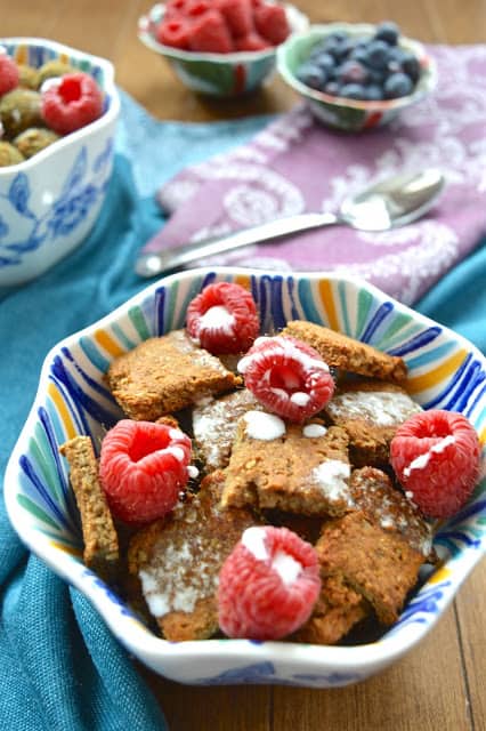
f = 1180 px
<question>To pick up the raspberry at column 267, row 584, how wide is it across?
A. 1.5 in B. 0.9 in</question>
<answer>B</answer>
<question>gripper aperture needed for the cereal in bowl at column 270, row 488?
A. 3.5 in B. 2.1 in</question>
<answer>A</answer>
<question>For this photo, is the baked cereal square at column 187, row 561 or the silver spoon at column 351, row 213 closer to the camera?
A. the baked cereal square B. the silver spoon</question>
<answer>A</answer>
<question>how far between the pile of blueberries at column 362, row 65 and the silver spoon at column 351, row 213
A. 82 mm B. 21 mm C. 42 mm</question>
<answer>A</answer>
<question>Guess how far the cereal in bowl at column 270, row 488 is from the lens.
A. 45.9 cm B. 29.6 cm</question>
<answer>B</answer>
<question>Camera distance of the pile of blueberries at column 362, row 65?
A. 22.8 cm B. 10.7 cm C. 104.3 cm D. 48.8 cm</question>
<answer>D</answer>
